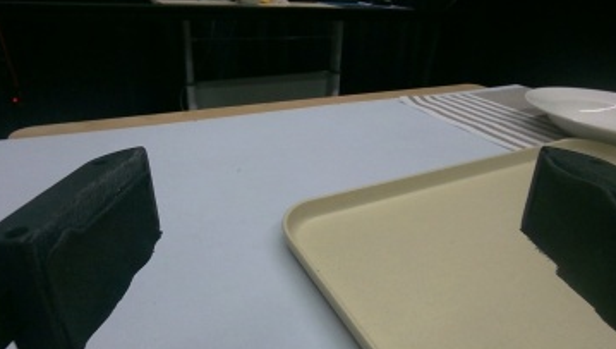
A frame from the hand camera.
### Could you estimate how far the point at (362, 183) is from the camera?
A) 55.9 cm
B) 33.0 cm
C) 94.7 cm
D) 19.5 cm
B

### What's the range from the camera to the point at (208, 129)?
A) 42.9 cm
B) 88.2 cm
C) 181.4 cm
A

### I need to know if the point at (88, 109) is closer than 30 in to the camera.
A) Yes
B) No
B

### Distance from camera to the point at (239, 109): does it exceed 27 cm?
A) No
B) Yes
B

